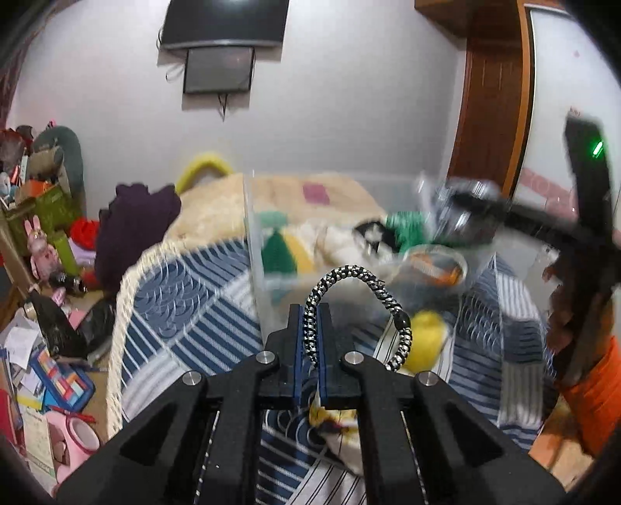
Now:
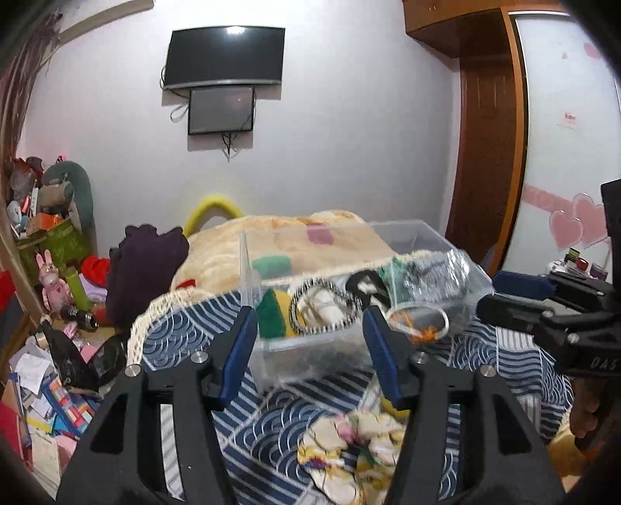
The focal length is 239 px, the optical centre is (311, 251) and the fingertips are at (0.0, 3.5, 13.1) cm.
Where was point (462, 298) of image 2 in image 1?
[475, 250]
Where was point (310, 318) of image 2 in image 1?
[319, 260]
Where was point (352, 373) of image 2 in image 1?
[365, 325]
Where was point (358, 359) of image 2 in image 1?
[368, 310]
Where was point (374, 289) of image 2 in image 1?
[381, 238]
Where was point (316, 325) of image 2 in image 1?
[326, 267]
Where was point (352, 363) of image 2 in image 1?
[363, 313]
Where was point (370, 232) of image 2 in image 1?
[366, 196]
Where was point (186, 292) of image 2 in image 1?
[181, 242]
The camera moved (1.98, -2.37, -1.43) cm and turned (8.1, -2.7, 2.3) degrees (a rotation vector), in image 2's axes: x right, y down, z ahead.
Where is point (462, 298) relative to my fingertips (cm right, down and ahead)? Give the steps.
Match in image 1: (475, 250)
Lens distortion: too large to triangulate
Depth ≈ 18.8 cm
Right of the camera ≈ 14.2 cm
Down from the camera ≈ 4.4 cm
From the fingertips = (right, down, depth) − fingertips = (14.2, 4.4, 18.8) − (0.0, 3.5, 13.1) = (14.2, 0.9, 5.7) cm
If I closed now, would that point be between the fingertips? no
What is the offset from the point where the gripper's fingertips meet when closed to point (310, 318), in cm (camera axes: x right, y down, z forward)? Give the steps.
Match in image 1: (319, 260)
Lens distortion: small
With the camera's turn undone = (319, 260) rotated by (-8.1, 2.7, -2.3) degrees = (332, 294)
Shift in y = 294 − 318 = -24 px
Pixels from centre = 294 − 251 = 43 px
Depth = (focal length × move down − pixels from centre × move ahead) ÷ shift = (239 × (-2.37) − 43 × (-1.43)) ÷ (-24) = (-566.43 − (-61.49)) ÷ (-24) = -504.94 ÷ (-24) = 21.0 cm
Right of the camera = (x − centre x) × depth ÷ focal length = (310 − 311) × 21.0 ÷ 239 = -0.1 cm
Down from the camera = (y − centre y) × depth ÷ focal length = (318 − 251) × 21.0 ÷ 239 = 5.9 cm
From the fingertips = (right, down, depth) − fingertips = (-0.1, 5.9, 21.0) − (0.0, 3.5, 13.1) = (-0.1, 2.4, 7.9) cm
If I closed now, would that point be between the fingertips? no
